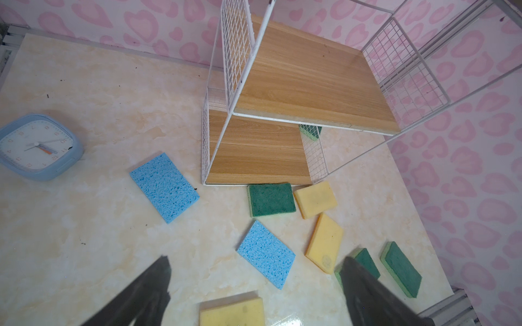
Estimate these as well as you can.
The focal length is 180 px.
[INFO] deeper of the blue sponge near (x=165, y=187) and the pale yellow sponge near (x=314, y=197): pale yellow sponge
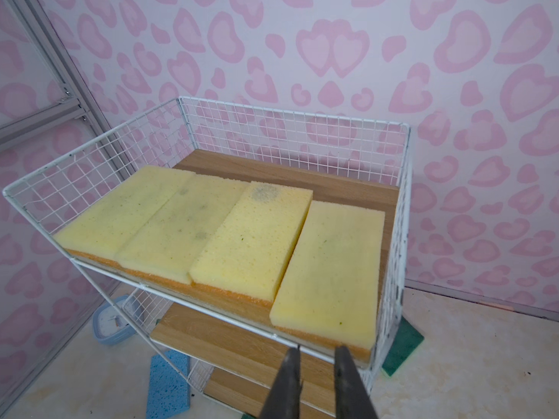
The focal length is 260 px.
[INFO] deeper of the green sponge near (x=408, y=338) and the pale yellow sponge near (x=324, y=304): green sponge
